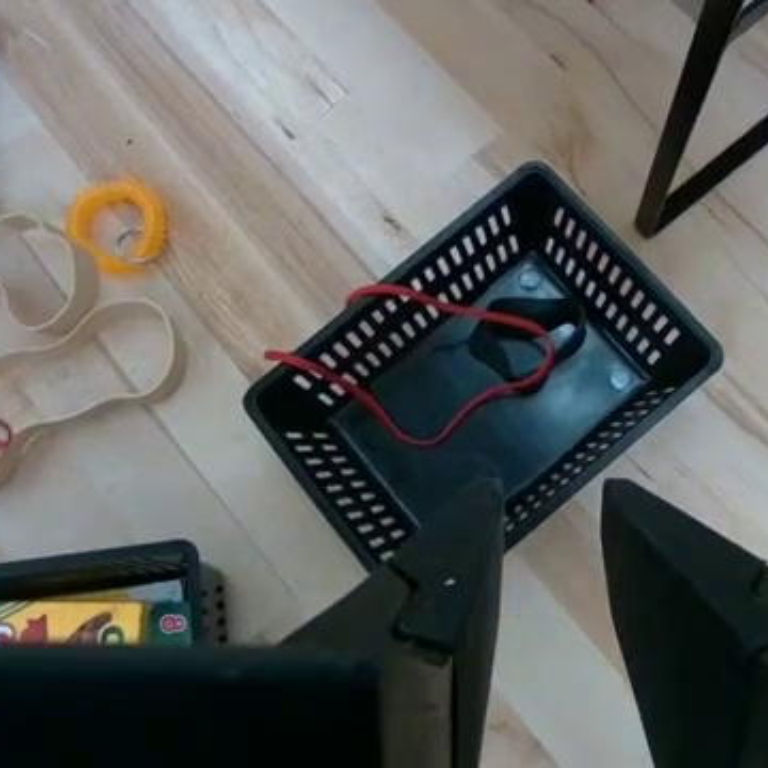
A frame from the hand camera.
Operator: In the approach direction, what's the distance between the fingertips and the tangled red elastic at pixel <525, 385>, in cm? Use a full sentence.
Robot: The axial distance from the jaws to the tangled red elastic at pixel <525, 385> is 19.8 cm.
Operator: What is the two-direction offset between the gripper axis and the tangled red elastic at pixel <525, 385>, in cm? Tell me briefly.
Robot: You'd move 0.6 cm to the right and 5.3 cm down.
